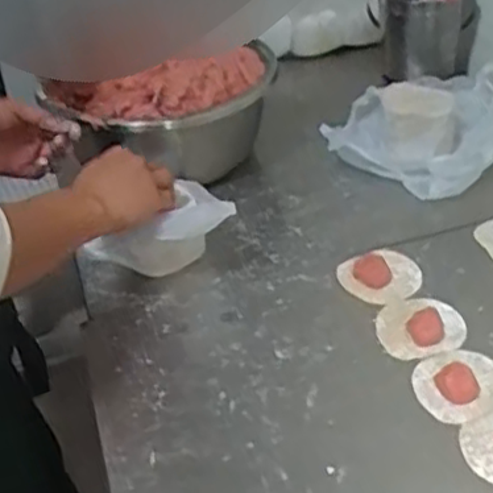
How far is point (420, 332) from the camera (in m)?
0.750
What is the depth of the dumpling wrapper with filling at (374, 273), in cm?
81.9
